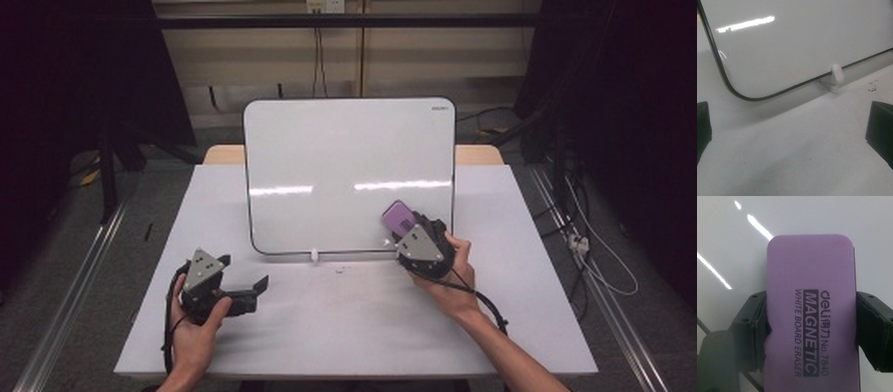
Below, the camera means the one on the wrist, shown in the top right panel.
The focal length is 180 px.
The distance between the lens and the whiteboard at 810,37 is 196 millimetres.
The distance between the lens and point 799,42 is 189 millimetres.
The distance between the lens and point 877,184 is 159 millimetres.
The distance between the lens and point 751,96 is 163 millimetres.
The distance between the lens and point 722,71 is 150 millimetres.
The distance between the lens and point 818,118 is 199 millimetres.
